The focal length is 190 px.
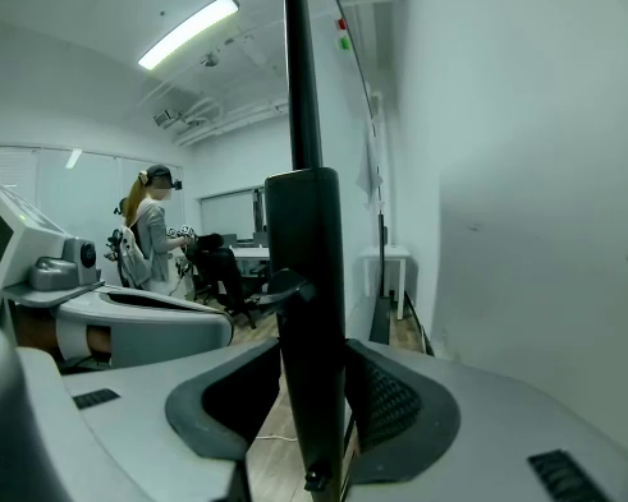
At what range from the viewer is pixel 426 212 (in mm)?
1578

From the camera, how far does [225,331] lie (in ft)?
0.374

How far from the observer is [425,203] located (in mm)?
1588

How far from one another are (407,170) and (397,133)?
69.6cm

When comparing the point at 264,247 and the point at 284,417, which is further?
the point at 264,247

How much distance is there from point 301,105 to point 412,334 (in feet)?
6.951

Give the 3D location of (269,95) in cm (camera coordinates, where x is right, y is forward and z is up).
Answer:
(-73.5, 261.2, 258.6)

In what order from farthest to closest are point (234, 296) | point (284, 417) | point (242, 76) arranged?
point (242, 76), point (234, 296), point (284, 417)

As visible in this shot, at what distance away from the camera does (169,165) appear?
111.67 inches

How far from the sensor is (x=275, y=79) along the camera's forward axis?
7.984 ft

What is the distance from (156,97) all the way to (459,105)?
3861mm

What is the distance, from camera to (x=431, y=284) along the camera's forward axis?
4.864 feet

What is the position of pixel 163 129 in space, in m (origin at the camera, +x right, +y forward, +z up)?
(-2.750, 2.592, 2.196)

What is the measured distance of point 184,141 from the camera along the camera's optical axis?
2879 mm

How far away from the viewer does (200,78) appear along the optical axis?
6.974 ft

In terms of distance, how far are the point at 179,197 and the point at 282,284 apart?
4044 mm

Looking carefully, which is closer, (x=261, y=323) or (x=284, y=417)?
(x=284, y=417)

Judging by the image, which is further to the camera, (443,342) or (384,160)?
(384,160)

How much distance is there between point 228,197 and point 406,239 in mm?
3057

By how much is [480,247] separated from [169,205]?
408.8 cm

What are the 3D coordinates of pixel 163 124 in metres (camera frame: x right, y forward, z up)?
(-2.700, 2.513, 2.248)

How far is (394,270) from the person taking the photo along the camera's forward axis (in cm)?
249.8

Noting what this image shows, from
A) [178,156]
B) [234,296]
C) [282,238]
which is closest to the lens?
[282,238]
